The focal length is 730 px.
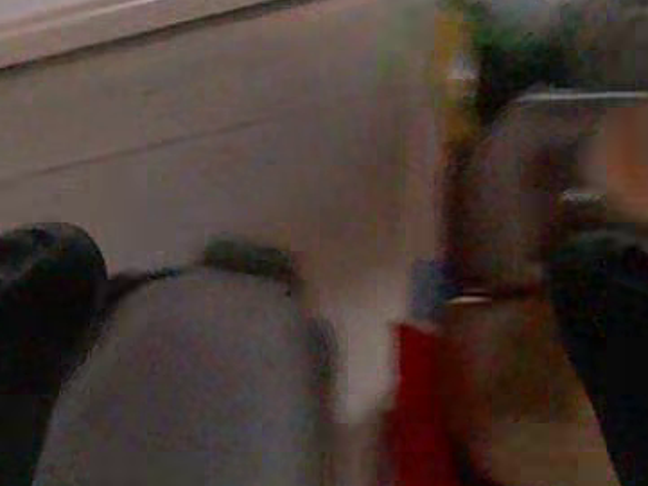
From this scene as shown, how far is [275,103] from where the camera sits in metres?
0.534

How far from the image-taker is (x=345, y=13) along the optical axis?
535mm

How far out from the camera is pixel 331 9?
0.534 m

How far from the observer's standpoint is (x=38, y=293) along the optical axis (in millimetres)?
82

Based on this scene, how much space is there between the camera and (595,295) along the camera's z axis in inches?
3.64

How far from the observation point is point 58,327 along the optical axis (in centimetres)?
8.9

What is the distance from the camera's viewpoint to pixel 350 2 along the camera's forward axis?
1.756 feet

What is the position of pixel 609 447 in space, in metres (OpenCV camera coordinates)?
(0.034, 0.024, 0.091)

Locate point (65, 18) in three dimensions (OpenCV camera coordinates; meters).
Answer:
(-0.181, -0.157, 0.485)

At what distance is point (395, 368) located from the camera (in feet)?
1.100

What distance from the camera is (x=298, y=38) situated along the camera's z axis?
533 mm

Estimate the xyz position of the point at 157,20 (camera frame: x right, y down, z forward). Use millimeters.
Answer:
(-122, -162, 511)
